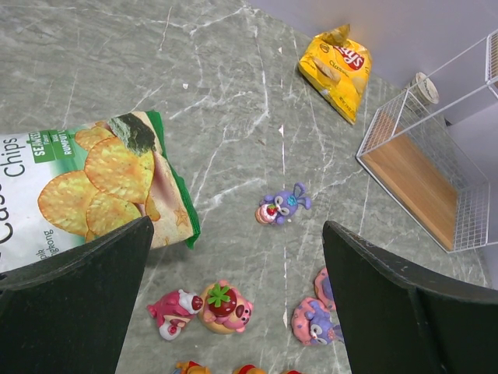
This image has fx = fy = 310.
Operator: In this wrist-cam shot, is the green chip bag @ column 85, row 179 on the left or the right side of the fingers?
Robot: left
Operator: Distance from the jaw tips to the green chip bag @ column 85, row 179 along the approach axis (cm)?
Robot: 8.7 cm
